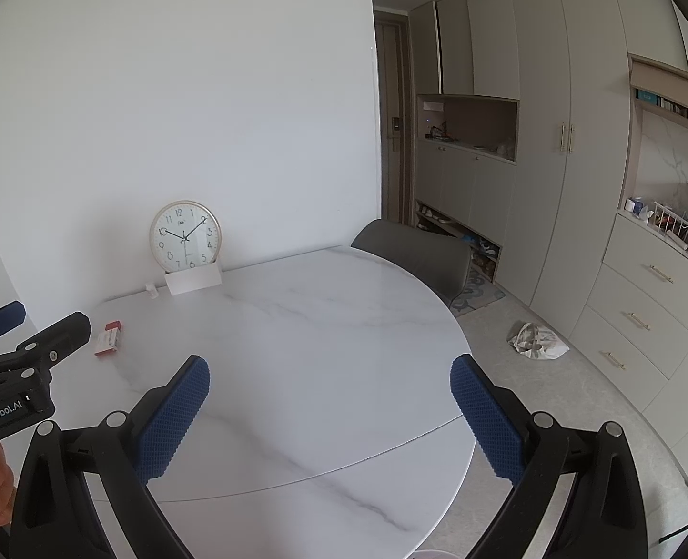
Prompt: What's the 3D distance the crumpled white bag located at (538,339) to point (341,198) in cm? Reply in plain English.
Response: Straight-line distance, the crumpled white bag located at (538,339) to point (341,198): 147.7 centimeters.

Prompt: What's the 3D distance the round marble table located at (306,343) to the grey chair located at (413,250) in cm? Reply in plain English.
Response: Straight-line distance, the round marble table located at (306,343) to the grey chair located at (413,250): 53.2 centimeters.

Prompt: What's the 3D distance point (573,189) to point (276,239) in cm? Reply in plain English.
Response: Straight-line distance, point (573,189) to point (276,239): 165.2 centimeters.

